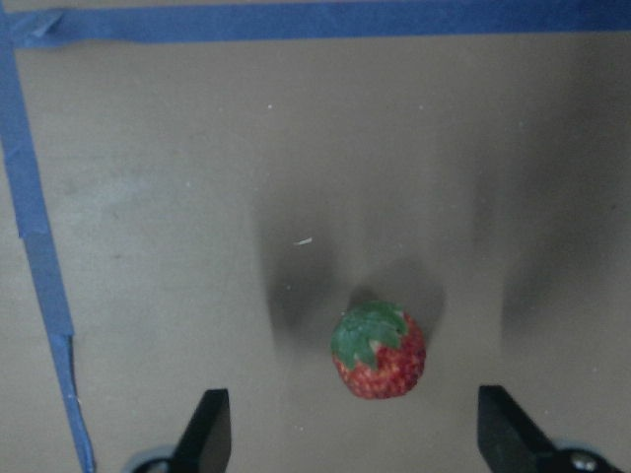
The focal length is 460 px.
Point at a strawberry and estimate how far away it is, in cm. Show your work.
Pixel: (378, 344)
Edge pixels: (369, 301), (386, 397)
Span in the image = √((386 - 369)² + (397 - 301)²) = 97 px
Physical span ≈ 3.2 cm
Depth = focal length × physical span / span in the image = 460 × 3.2 / 97 = 15.2 cm
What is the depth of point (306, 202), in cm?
15.5
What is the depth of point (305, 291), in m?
0.17
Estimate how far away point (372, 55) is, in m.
0.14
